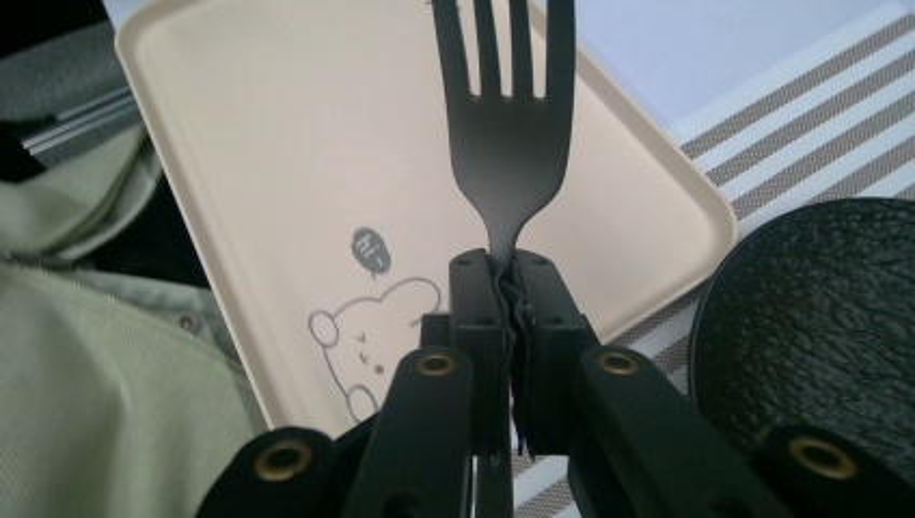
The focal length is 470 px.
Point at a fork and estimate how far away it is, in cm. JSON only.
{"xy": [510, 130], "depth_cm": 10.2}
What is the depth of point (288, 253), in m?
0.274
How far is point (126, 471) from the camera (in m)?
0.242
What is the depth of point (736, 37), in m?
0.317
